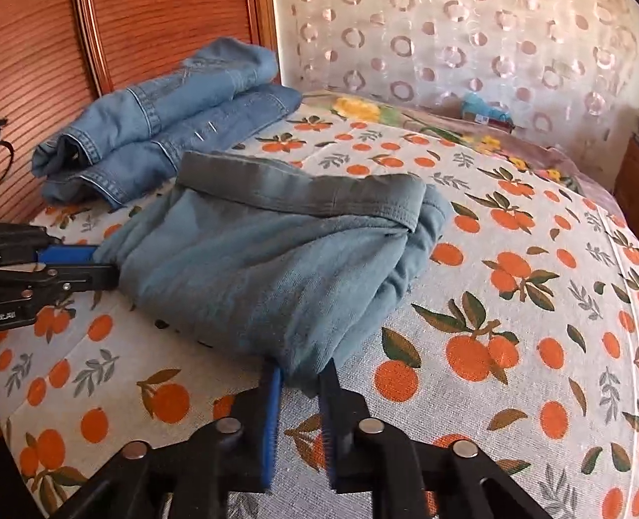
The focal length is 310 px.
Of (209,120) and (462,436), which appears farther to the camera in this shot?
(209,120)

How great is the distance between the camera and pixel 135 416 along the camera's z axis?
0.366 feet

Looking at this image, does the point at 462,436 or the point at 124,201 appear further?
the point at 124,201

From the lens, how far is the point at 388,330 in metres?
0.151

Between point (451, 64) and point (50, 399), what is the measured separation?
208.2 centimetres

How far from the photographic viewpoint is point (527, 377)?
0.128 metres

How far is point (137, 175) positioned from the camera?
0.740 ft

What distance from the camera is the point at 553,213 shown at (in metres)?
0.232

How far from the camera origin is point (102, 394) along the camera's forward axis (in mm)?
117

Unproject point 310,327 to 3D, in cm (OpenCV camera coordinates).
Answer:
(-0.3, 2.5, 11.3)

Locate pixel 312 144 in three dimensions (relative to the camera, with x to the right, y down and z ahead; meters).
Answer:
(-0.007, -0.124, 0.315)

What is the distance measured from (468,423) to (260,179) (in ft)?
0.566

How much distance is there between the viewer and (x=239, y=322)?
120mm

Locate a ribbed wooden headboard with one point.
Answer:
(2, 64)

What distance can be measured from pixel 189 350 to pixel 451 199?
0.734 ft

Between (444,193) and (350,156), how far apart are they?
9.9cm

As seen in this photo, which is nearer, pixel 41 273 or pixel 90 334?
pixel 41 273

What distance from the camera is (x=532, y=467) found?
94mm
